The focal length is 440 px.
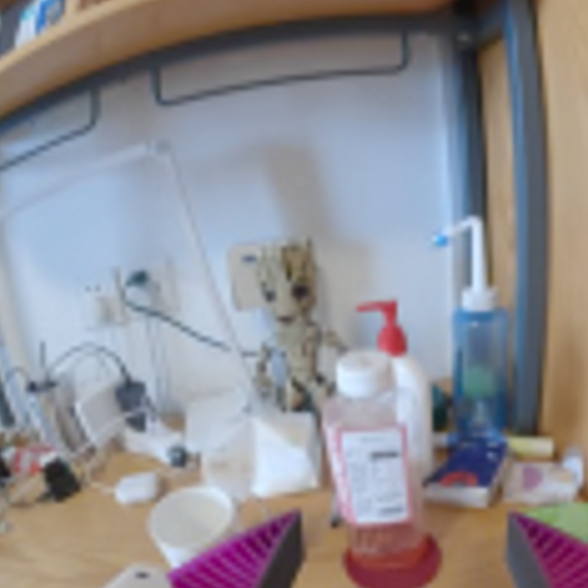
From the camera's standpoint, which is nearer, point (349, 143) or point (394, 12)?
point (394, 12)

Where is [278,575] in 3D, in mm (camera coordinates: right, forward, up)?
(-9, 112, -82)

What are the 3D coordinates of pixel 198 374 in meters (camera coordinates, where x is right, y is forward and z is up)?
(-0.150, 0.657, -0.117)

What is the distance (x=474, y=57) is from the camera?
47.9 cm

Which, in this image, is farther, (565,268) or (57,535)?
(57,535)

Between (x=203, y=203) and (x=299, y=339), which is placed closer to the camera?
(x=299, y=339)

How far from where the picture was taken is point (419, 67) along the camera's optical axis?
535mm

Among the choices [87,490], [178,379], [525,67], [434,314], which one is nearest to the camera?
[525,67]

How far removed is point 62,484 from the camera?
0.485 metres

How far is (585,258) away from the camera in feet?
1.048

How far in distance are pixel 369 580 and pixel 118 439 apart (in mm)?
424

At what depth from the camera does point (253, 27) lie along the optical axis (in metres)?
0.423

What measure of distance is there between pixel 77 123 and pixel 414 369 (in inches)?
23.49

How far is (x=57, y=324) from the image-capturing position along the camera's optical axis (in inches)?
25.64

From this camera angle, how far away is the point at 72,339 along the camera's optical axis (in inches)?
25.76

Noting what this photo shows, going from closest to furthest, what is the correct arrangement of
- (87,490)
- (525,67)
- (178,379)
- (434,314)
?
(525,67) < (87,490) < (434,314) < (178,379)

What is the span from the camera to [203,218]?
0.604 m

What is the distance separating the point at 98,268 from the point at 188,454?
0.310 meters

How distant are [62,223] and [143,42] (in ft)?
1.070

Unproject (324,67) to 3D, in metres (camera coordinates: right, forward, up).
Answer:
(0.024, 0.546, 0.310)

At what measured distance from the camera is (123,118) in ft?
1.881

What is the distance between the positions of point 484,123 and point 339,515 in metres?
0.496

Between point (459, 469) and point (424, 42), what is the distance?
54.9cm
